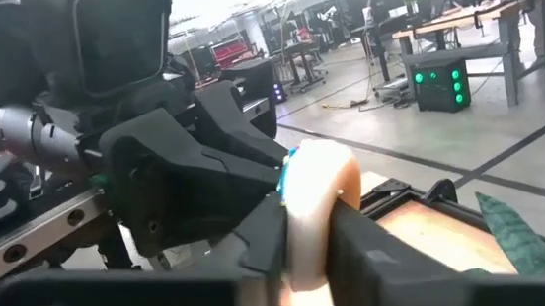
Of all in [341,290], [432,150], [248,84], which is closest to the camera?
[341,290]

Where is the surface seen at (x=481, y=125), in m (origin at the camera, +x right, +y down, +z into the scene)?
(1.814, -0.236, 2.735)

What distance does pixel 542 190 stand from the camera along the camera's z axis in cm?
179.2

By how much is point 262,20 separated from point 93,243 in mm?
5288

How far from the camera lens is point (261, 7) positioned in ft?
16.178

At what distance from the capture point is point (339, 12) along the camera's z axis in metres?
5.150

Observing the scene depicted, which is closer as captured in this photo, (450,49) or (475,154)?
(475,154)

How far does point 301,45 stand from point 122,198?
5.469 metres

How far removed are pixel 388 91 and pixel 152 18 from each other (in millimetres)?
4561

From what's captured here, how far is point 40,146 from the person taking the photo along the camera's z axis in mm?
164

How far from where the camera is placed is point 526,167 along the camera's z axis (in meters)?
2.023

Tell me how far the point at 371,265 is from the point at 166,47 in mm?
152

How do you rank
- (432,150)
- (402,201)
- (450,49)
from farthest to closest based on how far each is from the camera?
(450,49), (432,150), (402,201)

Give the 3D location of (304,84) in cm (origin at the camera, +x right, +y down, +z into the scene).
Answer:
(57.5, -123.0, 571.6)

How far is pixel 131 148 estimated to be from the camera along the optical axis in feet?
0.405

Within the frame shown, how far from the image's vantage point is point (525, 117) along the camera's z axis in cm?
259.1

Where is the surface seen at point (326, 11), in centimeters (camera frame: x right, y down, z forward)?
(86.7, -228.3, 512.4)

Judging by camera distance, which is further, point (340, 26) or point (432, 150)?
point (340, 26)

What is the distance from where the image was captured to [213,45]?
479.1 cm

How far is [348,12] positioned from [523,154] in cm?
363.8

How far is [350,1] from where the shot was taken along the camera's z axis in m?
4.846

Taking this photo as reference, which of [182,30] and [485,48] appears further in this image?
[182,30]

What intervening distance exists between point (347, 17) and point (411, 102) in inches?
78.63
